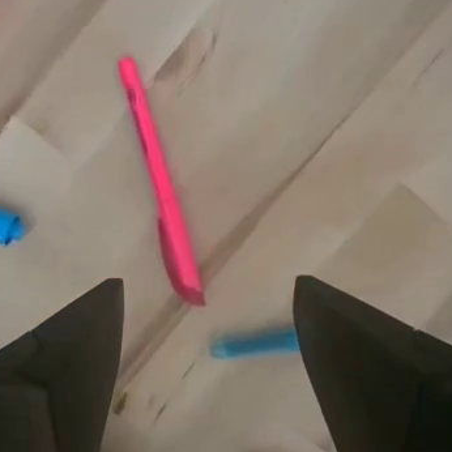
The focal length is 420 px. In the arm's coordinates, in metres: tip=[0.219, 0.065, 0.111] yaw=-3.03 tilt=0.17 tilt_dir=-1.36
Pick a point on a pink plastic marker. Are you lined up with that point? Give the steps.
Pink plastic marker: pixel (177, 250)
Where the gripper would land: (194, 212)
Error right in the picture ≈ -0.009 m
Error up in the picture ≈ -0.019 m
Picture right, in the arm's axes = (cos(yaw), sin(yaw)) = (cos(-3.03), sin(-3.03)) = (-0.994, -0.111)
Picture up, in the arm's axes = (-sin(yaw), cos(yaw)) = (0.111, -0.994)
Move = error right × picture right + error up × picture up = -0.009 × (-0.994, -0.111) + (-0.019) × (0.111, -0.994) = (0.007, 0.020) m
Target = tip + move = (0.219, 0.065) + (0.007, 0.020) = (0.226, 0.085) m
Distance to move = √(0.007² + 0.020²) = 0.021 m
Lined up (within 0.02 m)? 0.021 ≥ 0.02, so no
